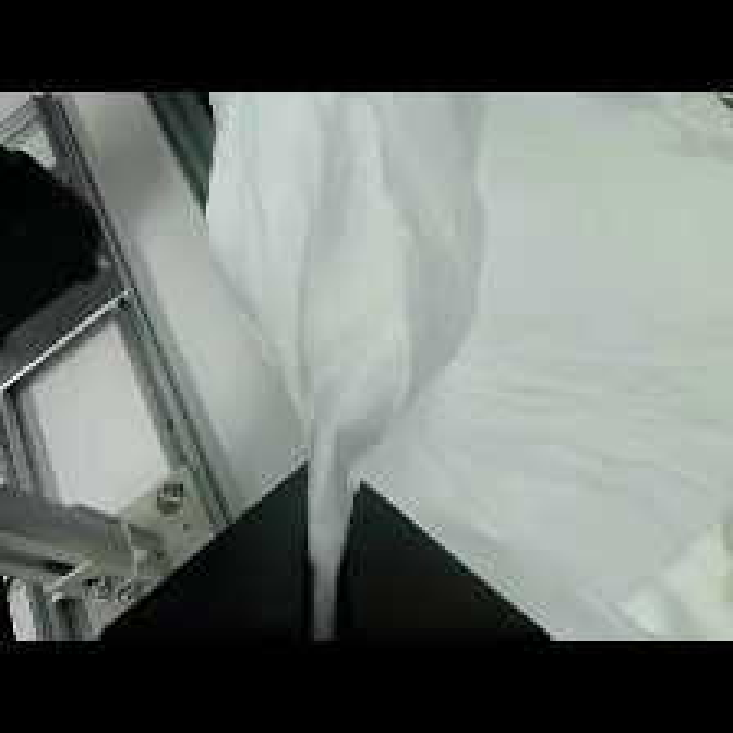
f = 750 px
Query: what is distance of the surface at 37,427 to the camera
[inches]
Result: 23.5 inches.
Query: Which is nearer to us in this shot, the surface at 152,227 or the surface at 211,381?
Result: The surface at 211,381.
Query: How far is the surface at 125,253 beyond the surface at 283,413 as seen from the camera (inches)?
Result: 4.8 inches.
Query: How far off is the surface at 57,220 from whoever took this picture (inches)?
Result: 23.0 inches.
